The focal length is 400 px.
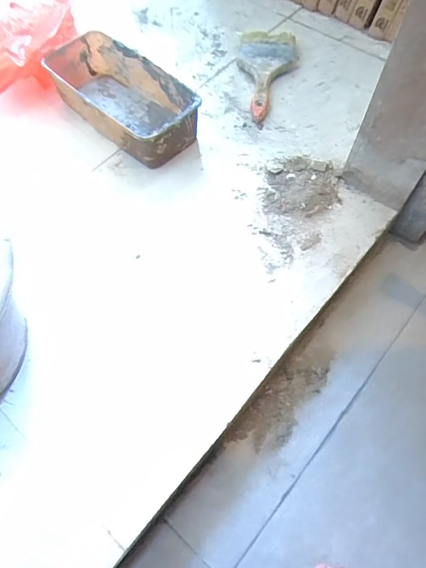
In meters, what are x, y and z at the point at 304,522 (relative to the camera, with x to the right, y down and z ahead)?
(0.100, 0.260, 0.434)

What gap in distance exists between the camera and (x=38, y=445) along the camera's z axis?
16.64 inches

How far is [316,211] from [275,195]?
2.44 inches

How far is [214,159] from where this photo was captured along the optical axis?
0.61 m

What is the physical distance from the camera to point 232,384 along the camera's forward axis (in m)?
0.45

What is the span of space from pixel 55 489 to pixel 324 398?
31.7 cm

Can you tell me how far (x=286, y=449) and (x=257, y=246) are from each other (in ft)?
0.83

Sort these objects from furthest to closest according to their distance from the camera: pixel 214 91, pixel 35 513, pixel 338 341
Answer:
pixel 214 91, pixel 338 341, pixel 35 513

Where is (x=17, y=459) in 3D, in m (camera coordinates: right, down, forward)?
(-0.205, 0.184, 0.416)

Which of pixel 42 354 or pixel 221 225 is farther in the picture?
pixel 221 225

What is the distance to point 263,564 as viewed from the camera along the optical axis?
0.42m

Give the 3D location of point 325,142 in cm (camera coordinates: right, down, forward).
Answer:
(17.3, -21.7, 60.9)

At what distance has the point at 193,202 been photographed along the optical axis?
562 millimetres

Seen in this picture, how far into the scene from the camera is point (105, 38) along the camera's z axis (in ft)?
2.10

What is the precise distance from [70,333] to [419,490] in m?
0.43

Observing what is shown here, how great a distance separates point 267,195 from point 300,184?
4.9 cm

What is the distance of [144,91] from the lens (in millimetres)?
662

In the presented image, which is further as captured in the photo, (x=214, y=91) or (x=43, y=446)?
(x=214, y=91)

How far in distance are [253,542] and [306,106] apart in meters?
0.61

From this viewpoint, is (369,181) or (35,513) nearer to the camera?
(35,513)

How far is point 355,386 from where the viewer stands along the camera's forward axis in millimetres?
496

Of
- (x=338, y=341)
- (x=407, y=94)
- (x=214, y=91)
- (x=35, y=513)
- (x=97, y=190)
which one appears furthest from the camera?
(x=214, y=91)

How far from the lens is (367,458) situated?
0.46 m
